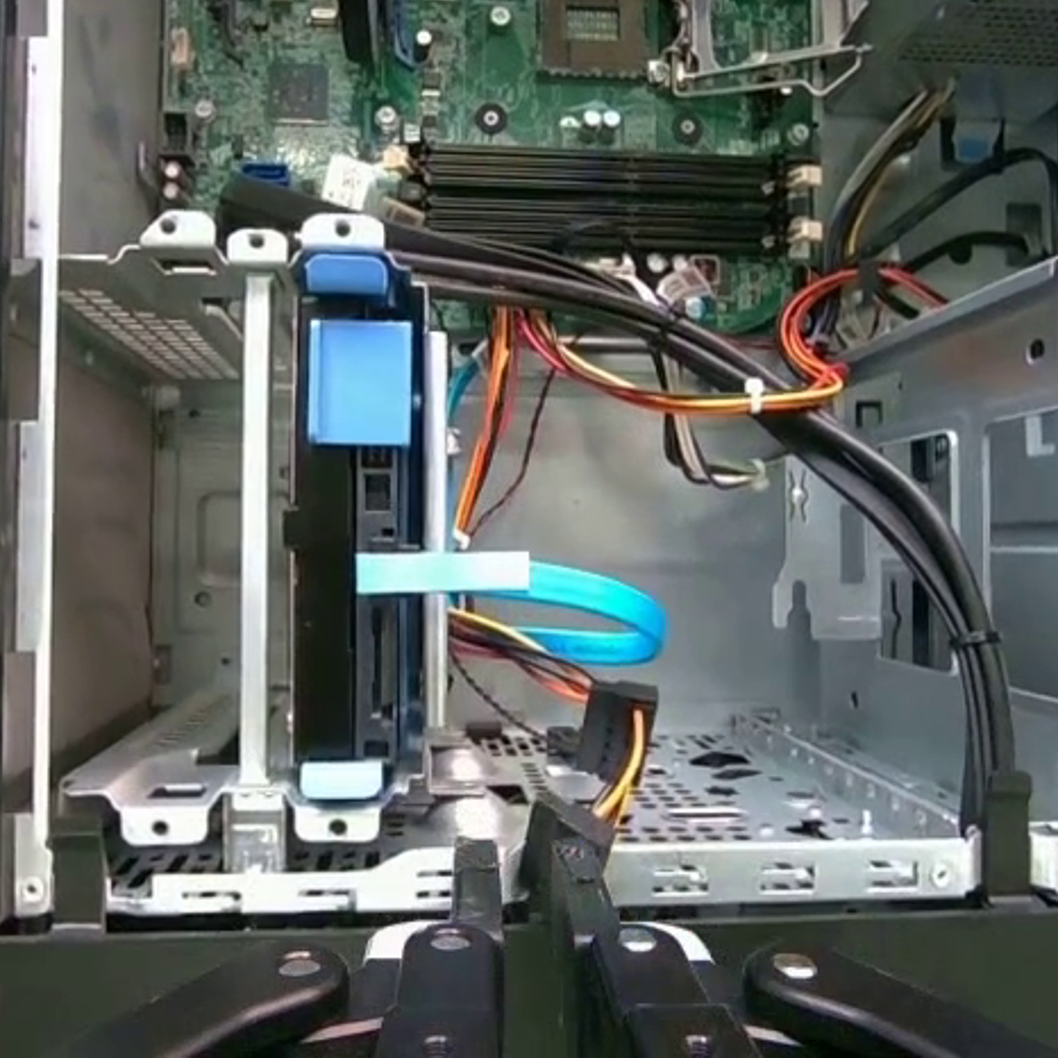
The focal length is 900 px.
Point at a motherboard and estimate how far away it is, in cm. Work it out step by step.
Pixel: (527, 87)
Edge pixels: (164, 148), (813, 148)
Span in the image = 813 - 164 = 649 px
True span ≈ 24.3 cm
Depth = focal length · true span / span in the image = 900 · 24.3 / 649 = 33.7 cm
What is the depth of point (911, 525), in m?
0.24
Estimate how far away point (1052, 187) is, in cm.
35.0
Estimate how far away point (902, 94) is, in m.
0.34
